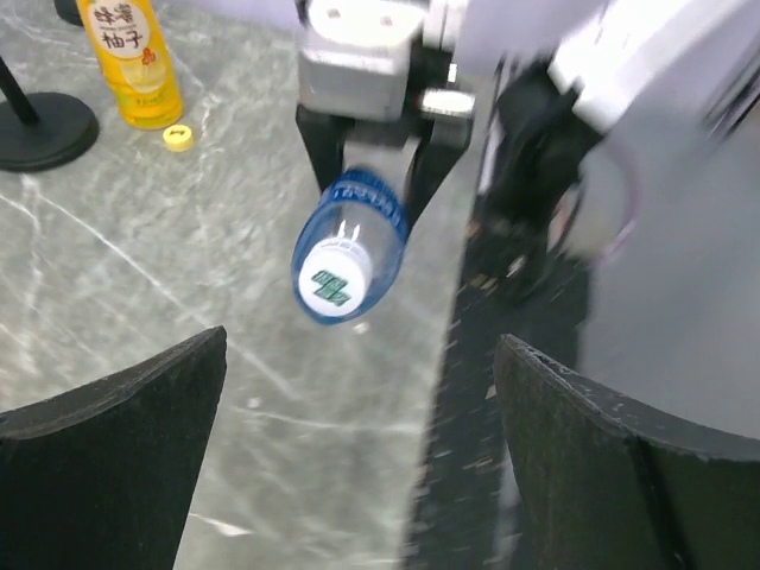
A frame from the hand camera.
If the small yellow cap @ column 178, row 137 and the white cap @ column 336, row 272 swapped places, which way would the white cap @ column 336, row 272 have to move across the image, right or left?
left

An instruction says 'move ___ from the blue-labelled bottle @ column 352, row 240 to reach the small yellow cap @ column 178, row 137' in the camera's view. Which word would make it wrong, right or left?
right

